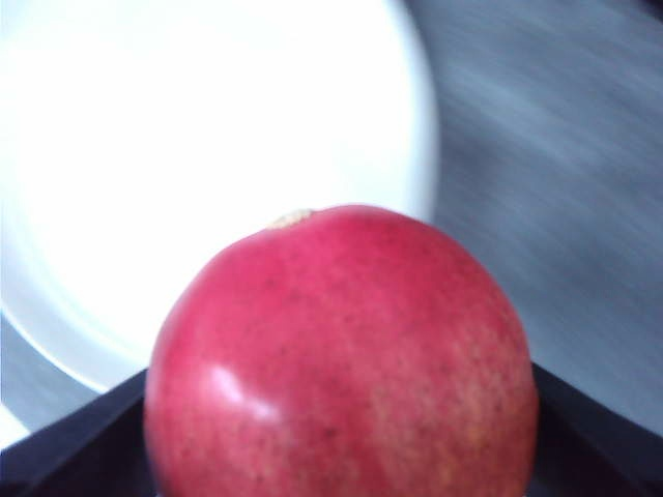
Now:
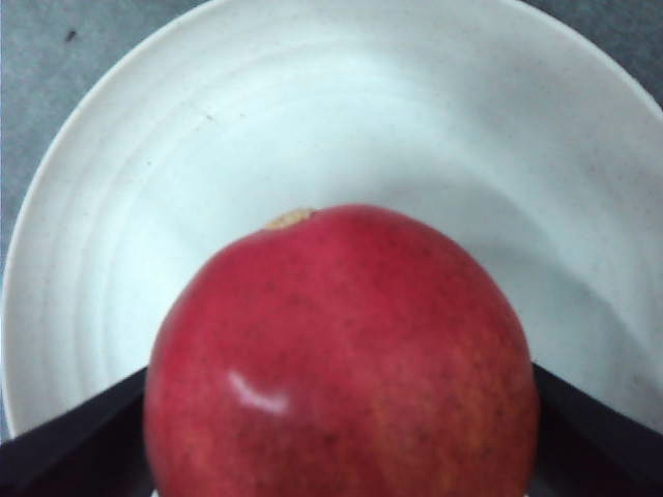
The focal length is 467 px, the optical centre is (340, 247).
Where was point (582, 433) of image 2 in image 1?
on the gripper
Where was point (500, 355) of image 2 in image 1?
on the gripper
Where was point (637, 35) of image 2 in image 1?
out of view
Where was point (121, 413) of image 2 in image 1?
on the gripper
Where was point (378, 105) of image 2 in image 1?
out of view
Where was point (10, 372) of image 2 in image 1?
out of view
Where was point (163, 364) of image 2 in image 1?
on the gripper
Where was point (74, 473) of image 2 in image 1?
on the gripper
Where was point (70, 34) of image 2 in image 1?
out of view
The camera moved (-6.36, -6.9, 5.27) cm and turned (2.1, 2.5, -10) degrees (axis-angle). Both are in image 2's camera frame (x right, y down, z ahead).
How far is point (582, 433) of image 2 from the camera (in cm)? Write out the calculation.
In image 1: it moves with the camera, so can't triangulate
Depth by eye ≈ 8.3 cm
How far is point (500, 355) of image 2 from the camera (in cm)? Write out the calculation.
In image 1: it moves with the camera, so can't triangulate
Depth by eye ≈ 8.0 cm
